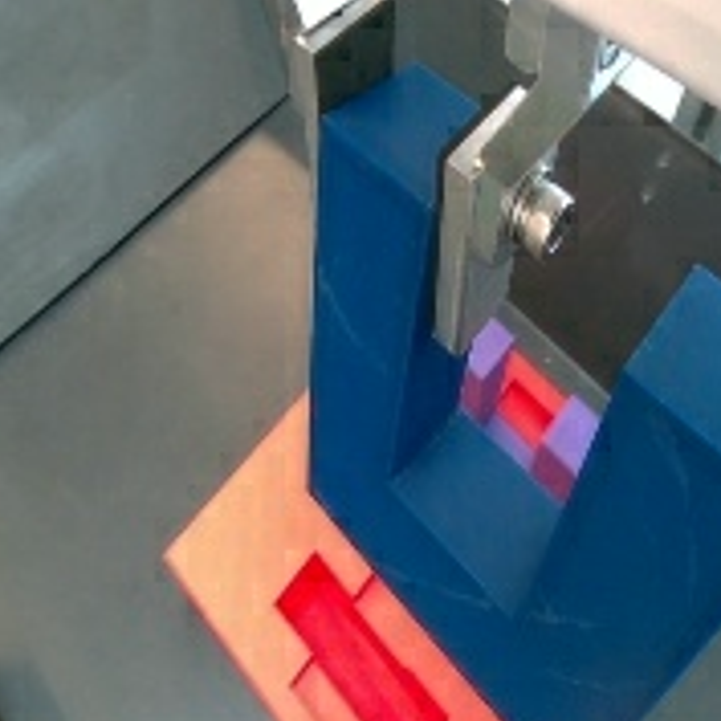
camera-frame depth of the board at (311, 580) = 38.8 cm.
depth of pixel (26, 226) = 49.9 cm.
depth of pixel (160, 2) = 54.7 cm.
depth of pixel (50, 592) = 41.9 cm.
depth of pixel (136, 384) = 48.2 cm.
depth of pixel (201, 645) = 40.3 cm.
